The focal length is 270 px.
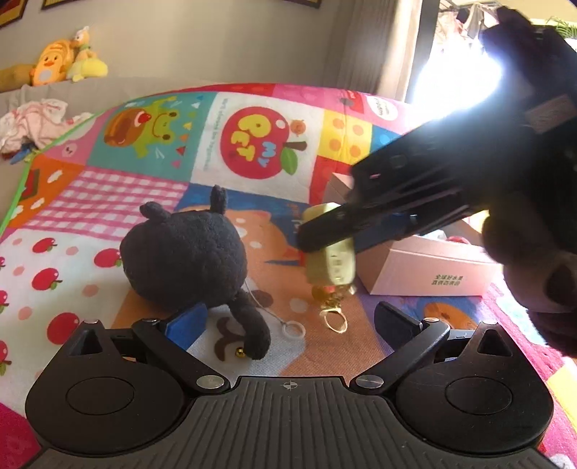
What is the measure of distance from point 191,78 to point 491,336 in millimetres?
1315

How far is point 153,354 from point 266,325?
10.7cm

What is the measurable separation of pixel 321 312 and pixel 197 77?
1.214m

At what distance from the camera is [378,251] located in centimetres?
24.0

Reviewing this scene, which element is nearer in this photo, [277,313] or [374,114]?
[277,313]

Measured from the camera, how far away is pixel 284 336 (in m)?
0.183

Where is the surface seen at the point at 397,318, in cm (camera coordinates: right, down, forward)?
(4.9, 3.6, 11.0)

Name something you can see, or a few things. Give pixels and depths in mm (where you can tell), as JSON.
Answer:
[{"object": "black plush", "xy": [184, 259], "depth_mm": 150}, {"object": "colourful mat", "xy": [142, 198]}, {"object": "charm", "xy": [331, 263]}, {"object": "pink box", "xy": [425, 267], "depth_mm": 241}, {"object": "gold keyring", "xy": [335, 318]}]

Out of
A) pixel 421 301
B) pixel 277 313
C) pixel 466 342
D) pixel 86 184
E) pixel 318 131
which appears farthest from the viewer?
pixel 318 131

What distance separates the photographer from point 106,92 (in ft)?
2.561

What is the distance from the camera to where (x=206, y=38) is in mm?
939

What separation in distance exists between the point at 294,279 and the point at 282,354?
0.289 feet

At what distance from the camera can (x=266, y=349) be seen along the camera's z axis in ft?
0.535

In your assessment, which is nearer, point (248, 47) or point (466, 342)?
point (466, 342)

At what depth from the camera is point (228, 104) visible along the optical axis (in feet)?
1.377

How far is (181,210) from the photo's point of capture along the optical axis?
319 mm

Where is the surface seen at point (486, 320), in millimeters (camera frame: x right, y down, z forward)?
(234, 97, 245)

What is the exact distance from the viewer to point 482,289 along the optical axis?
28.4 centimetres
